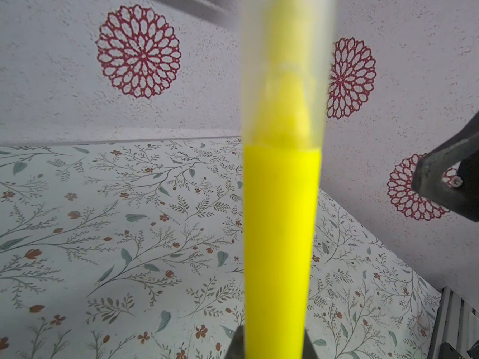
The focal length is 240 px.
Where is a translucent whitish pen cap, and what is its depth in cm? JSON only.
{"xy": [289, 16], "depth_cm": 3.6}
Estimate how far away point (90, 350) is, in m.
0.264
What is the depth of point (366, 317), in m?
0.457
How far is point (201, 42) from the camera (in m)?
0.577
